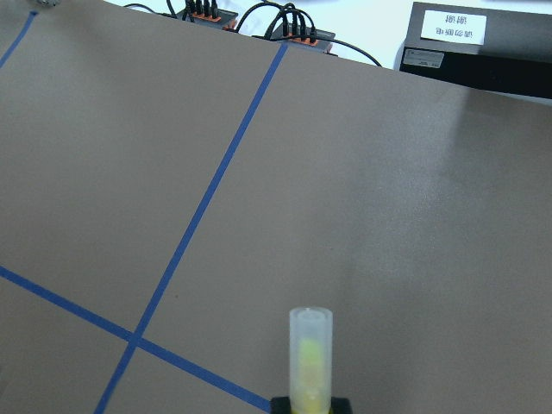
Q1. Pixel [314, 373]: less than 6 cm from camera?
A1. Nope

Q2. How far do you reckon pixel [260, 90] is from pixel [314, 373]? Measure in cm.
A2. About 41.3 cm, straight-line.

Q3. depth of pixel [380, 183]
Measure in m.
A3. I'd estimate 0.438 m.

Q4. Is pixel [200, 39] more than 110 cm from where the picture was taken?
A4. Nope

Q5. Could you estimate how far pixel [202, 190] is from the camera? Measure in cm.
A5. Around 46.8 cm.

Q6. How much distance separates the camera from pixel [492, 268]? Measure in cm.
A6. Looks like 39.0 cm.

